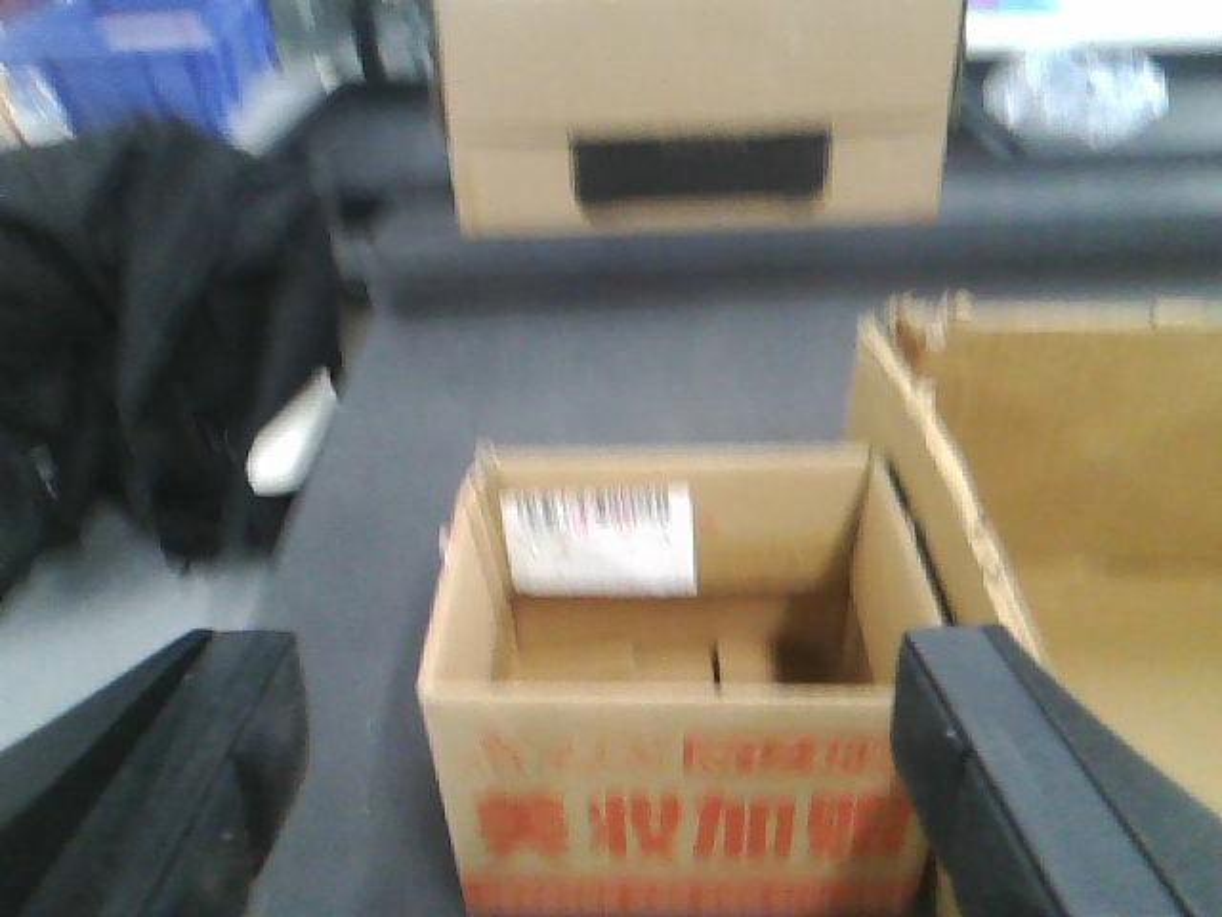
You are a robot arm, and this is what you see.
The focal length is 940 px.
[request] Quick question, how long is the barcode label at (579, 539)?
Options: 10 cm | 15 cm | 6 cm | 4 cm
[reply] 10 cm
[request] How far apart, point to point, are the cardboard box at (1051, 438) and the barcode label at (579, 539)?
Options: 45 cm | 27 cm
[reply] 27 cm
